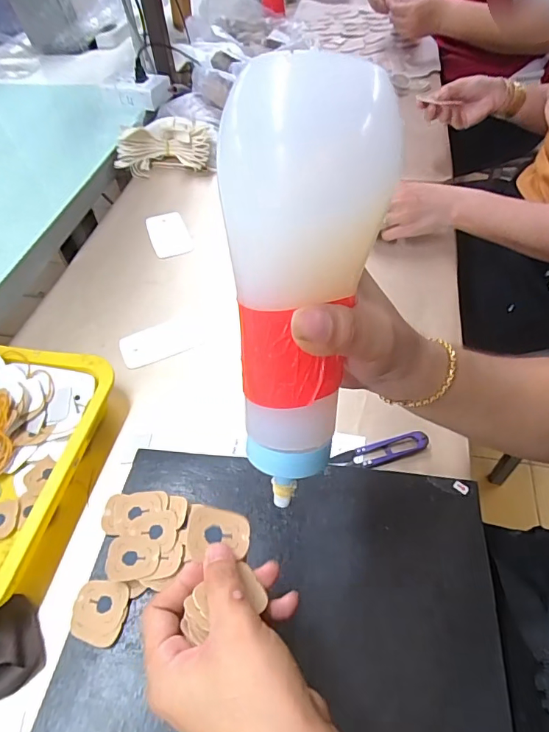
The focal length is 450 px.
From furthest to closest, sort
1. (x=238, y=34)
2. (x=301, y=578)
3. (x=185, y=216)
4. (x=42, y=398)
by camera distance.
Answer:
(x=238, y=34) → (x=185, y=216) → (x=42, y=398) → (x=301, y=578)

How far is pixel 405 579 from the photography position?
0.345m

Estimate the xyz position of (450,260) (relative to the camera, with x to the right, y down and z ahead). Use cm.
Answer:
(23.4, -14.1, 60.6)

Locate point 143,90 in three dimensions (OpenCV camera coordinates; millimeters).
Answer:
(-238, -502, 829)

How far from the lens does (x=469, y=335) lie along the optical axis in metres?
0.715

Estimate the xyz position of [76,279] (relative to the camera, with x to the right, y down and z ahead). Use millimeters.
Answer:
(-276, -120, 632)

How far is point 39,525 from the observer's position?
1.276 feet

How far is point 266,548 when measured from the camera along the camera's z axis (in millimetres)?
361

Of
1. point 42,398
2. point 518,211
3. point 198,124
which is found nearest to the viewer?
point 42,398

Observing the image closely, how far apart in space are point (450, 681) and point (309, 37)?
4.284 ft

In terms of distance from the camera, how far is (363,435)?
45.0cm

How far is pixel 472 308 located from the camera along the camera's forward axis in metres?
0.701

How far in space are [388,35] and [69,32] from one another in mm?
751

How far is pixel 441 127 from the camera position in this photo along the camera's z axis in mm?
773

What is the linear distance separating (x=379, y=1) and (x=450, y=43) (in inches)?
7.31

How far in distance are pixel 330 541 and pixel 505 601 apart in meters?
0.142

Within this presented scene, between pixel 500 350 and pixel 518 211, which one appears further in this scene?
pixel 500 350

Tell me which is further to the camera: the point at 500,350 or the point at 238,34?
the point at 238,34

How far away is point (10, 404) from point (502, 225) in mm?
608

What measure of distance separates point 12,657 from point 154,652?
17.8cm

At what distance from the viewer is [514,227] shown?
0.574 m

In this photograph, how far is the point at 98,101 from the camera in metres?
0.870
